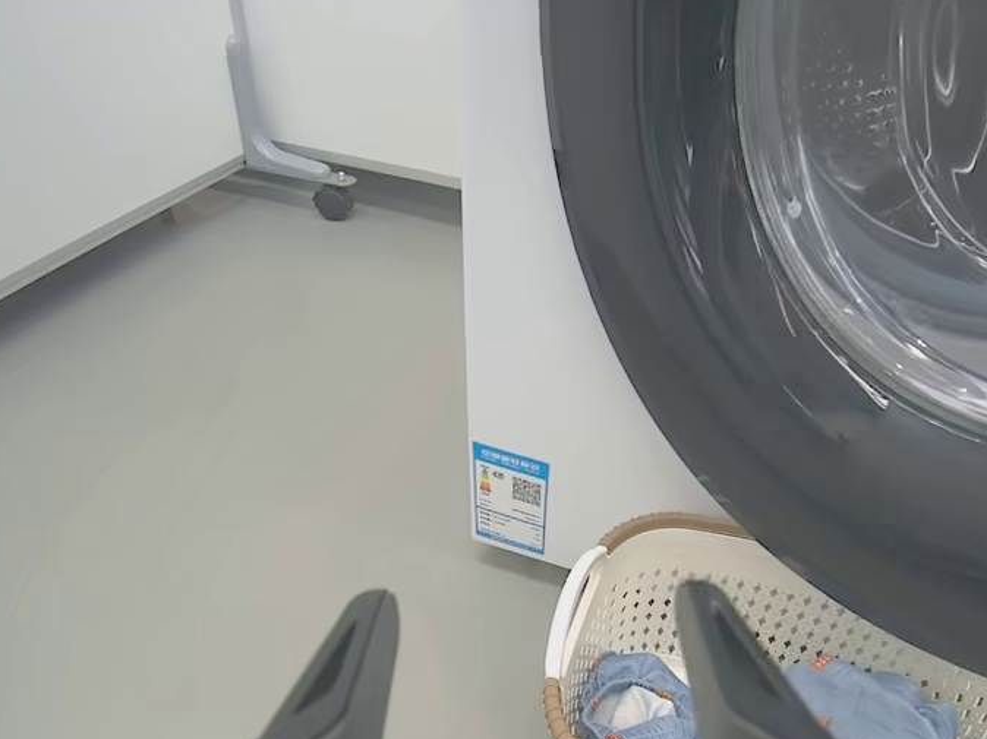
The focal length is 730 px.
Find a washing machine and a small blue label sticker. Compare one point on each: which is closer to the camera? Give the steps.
Washing machine: at (961, 242), depth ≈ 38.2 cm
Small blue label sticker: at (511, 476), depth ≈ 57.1 cm
Compare the depths: 38.2 < 57.1
Closer: washing machine
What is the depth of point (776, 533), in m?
0.438
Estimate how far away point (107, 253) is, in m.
1.005
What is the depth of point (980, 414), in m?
0.375
